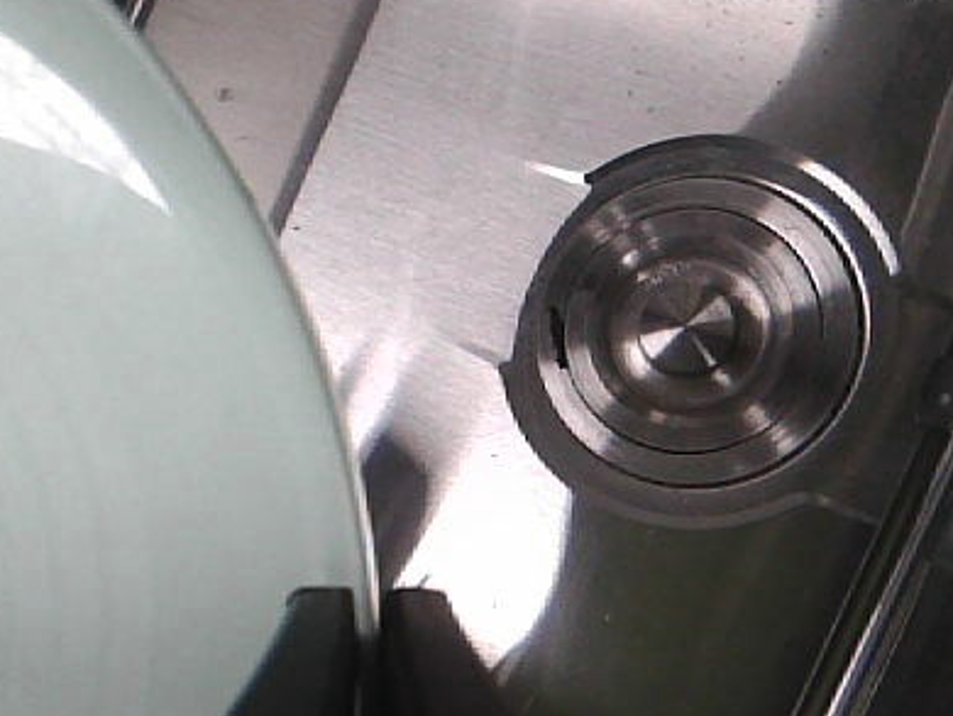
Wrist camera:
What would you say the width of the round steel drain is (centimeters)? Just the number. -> 11.3
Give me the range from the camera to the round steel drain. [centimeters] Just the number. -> 40.4
